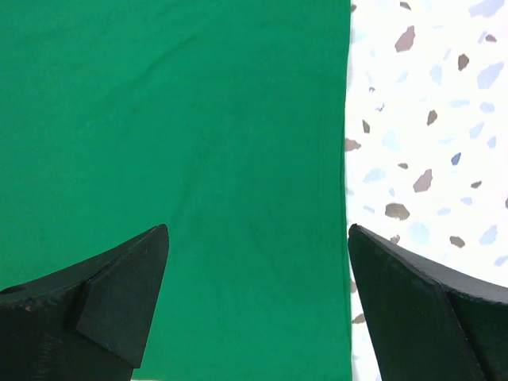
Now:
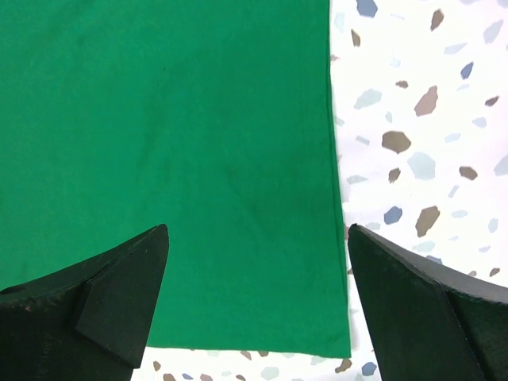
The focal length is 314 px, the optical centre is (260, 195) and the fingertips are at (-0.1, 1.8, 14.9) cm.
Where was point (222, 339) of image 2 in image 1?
[235, 377]
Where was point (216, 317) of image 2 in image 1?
[231, 357]
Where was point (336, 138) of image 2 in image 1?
[346, 206]
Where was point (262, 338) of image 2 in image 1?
[272, 378]
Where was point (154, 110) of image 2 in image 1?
[191, 171]
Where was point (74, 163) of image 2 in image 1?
[114, 211]
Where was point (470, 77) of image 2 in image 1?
[458, 164]
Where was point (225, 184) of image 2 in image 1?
[249, 238]
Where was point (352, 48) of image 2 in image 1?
[363, 134]
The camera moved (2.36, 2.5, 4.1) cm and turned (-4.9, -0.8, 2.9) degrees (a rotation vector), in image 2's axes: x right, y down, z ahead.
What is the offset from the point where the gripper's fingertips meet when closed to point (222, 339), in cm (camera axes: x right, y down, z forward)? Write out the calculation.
Match in image 1: (235, 377)
Lens distortion: small
With the camera's turn undone = (235, 377) rotated by (4.9, 0.8, -2.9) degrees = (249, 343)
Shift in x = 249 - 222 = 27 px
Pixels from centre = 249 - 260 = -11 px
Depth = (focal length * move right - pixels from centre * move ahead) / shift = (314 * 2.36 - (-11) * 4.1) / 27 = (741.04 - (-45.1)) / 27 = 786.14 / 27 = 29.1 cm
Right of the camera ~ -3.5 cm
Down from the camera ~ 13.5 cm
From the fingertips = (right, down, depth) - fingertips = (-3.5, 13.5, 29.1) - (-0.1, 1.8, 14.9) = (-3.4, 11.7, 14.2) cm
Would the fingertips close on that exact spot? no
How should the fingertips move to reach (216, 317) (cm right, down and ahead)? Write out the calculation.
Match in image 1: (231, 357)
Lens distortion: small
With the camera's turn undone = (231, 357) rotated by (4.9, 0.8, -2.9) degrees = (244, 325)
Shift in x = 244 - 216 = 28 px
Pixels from centre = 244 - 260 = -16 px
Depth = (focal length * move right - pixels from centre * move ahead) / shift = (314 * 2.36 - (-16) * 4.1) / 28 = (741.04 - (-65.6)) / 28 = 806.64 / 28 = 28.8 cm
Right of the camera = (x - centre x) * depth / focal length = (216 - 260) * 28.8 / 314 = -4.0 cm
Down from the camera = (y - centre y) * depth / focal length = (317 - 195) * 28.8 / 314 = 11.2 cm
From the fingertips = (right, down, depth) - fingertips = (-4.0, 11.2, 28.8) - (-0.1, 1.8, 14.9) = (-3.9, 9.4, 13.9) cm
Would the fingertips close on that exact spot? no
